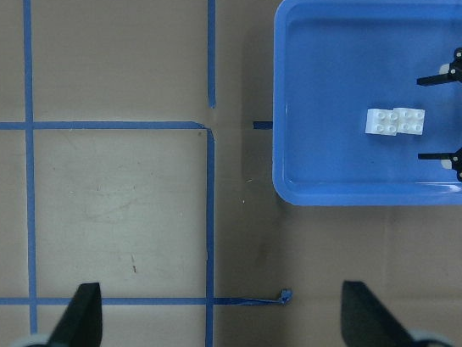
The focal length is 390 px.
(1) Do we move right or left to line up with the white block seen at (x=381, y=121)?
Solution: right
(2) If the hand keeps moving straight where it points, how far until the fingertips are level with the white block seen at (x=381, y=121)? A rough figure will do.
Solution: 35cm
